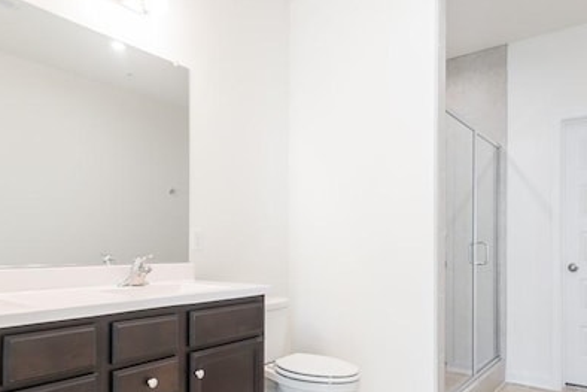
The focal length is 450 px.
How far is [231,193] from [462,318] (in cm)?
175

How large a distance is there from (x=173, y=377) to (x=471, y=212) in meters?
2.40

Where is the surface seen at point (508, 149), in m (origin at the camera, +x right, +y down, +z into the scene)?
(1.66, -0.34, 3.62)

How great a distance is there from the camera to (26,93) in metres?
1.75

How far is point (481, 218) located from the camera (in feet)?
10.8

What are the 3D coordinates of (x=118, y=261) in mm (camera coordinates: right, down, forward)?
(-781, 296, 1957)

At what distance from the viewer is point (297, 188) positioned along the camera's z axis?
9.61ft

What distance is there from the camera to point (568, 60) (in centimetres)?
346

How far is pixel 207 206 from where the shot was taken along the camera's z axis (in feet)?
7.80

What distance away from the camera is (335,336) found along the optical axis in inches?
104

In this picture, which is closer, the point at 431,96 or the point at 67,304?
the point at 67,304

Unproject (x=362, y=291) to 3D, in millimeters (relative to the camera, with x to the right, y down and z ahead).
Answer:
(397, 559, 2574)

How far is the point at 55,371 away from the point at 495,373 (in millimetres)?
3015

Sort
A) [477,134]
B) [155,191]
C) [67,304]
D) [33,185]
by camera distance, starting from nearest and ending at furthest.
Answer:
[67,304]
[33,185]
[155,191]
[477,134]

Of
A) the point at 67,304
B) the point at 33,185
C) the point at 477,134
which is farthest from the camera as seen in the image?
the point at 477,134

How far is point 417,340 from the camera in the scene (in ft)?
7.66

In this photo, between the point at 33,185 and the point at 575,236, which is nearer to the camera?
the point at 33,185

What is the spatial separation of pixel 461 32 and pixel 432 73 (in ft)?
4.39

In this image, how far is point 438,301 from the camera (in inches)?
91.2

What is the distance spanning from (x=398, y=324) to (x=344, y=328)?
0.35 metres

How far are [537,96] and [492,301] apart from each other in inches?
62.2

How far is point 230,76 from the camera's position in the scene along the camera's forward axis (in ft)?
8.52

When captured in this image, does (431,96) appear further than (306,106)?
No
